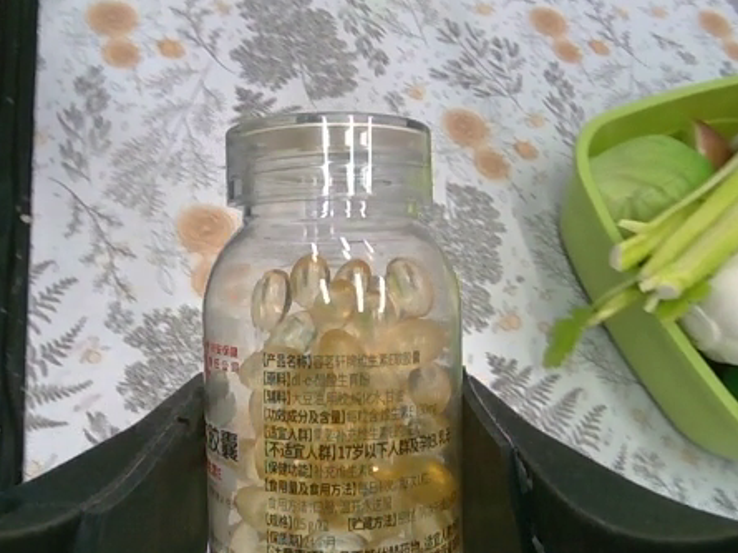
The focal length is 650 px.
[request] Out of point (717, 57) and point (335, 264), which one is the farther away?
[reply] point (717, 57)
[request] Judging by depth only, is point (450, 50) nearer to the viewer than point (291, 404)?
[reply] no
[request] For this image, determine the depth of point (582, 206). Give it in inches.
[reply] 18.0 inches
